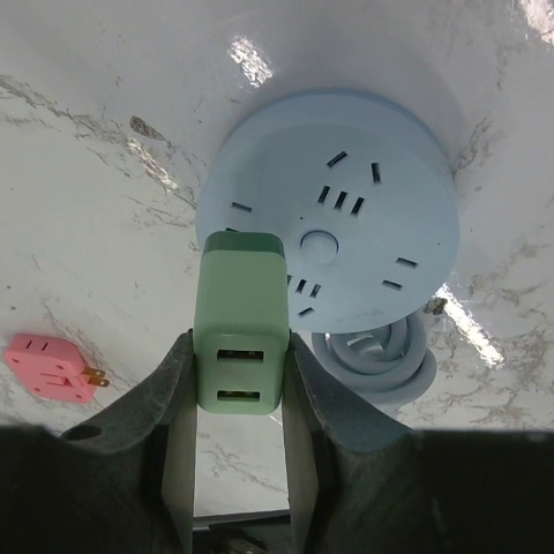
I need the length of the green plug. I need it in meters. 0.06 m.
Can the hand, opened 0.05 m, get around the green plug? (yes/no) Yes.
